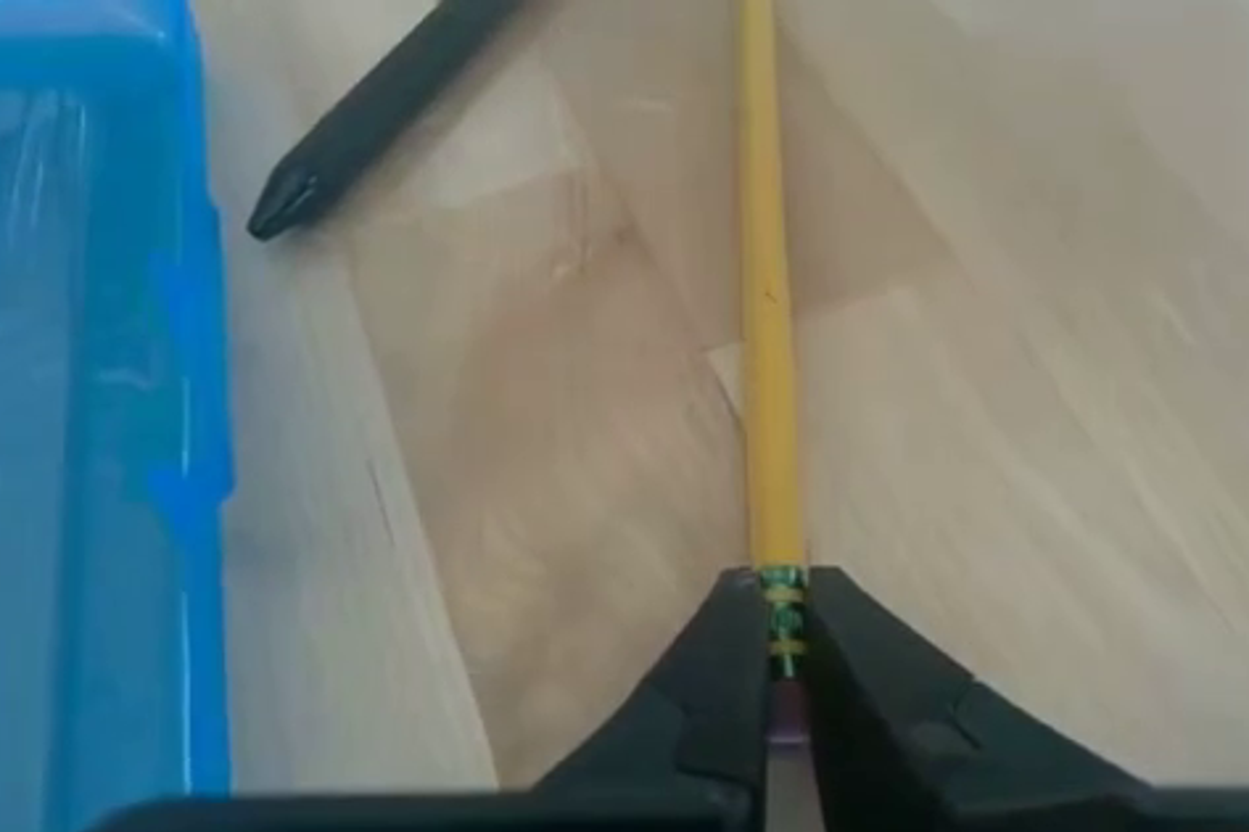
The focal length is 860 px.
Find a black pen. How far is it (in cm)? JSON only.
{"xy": [323, 167], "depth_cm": 14.6}
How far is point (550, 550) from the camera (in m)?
0.110
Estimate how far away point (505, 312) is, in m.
0.133
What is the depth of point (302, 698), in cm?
10.2
